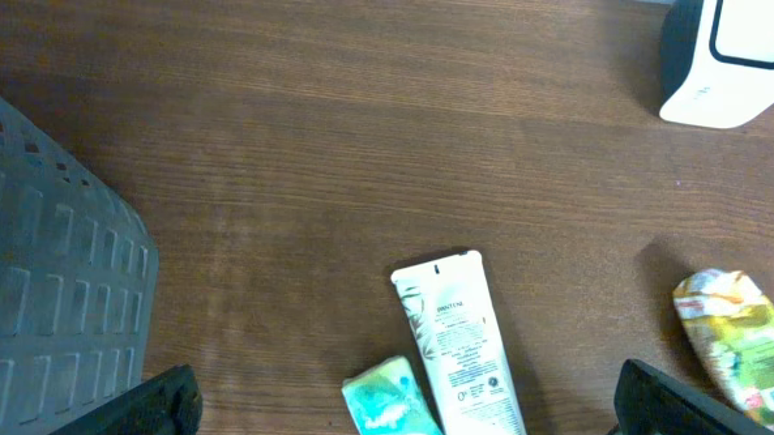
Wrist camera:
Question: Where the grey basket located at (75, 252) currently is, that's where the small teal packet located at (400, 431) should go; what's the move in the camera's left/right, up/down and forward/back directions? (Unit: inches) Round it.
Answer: Left: 6 inches; up: 5 inches; back: 4 inches

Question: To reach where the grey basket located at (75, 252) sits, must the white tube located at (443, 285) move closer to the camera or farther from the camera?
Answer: Closer

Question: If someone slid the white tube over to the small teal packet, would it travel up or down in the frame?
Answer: Down

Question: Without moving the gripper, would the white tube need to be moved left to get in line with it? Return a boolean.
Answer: True

